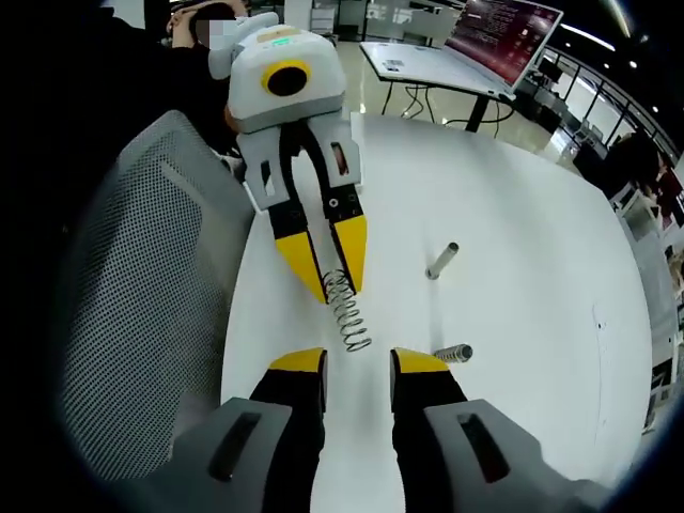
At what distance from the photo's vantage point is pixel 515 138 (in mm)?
2138

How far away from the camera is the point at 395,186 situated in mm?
311

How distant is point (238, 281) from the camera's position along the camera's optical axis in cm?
22.7

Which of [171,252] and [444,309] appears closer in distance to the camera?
[171,252]

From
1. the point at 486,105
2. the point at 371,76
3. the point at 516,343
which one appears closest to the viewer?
the point at 516,343

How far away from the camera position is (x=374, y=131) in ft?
1.277

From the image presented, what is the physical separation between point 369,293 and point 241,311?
0.135 m

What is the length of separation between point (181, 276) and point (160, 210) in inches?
2.79

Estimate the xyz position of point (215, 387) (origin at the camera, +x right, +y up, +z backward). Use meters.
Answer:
(-0.155, -0.154, -0.191)

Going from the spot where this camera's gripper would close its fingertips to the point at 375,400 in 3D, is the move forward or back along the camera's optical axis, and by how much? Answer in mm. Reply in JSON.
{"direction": "forward", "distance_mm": 47}

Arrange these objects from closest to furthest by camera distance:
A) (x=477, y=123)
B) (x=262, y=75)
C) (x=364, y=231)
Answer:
1. (x=262, y=75)
2. (x=364, y=231)
3. (x=477, y=123)

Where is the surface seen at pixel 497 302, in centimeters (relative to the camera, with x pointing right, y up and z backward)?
(17.5, -6.0, -22.5)

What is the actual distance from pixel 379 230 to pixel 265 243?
0.448 feet

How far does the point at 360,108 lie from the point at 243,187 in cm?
206.2

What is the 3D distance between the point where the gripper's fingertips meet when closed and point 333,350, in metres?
0.078

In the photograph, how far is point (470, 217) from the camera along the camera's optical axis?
292 millimetres

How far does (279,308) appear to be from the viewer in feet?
0.702

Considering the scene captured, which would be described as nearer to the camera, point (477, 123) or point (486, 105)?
point (486, 105)

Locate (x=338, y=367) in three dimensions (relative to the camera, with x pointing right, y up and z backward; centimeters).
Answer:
(-1.1, -10.4, -18.7)

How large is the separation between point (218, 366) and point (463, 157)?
51.6 cm

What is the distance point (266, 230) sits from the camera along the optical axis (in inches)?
10.30

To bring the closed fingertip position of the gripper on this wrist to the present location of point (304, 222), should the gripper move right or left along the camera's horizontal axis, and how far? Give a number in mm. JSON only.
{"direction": "left", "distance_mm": 32}

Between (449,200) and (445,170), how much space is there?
74mm

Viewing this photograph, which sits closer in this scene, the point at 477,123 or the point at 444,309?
the point at 444,309

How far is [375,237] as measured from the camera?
0.263m

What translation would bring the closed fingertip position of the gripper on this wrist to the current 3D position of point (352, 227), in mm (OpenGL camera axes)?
(-3, 77, -12)

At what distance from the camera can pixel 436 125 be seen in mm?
431
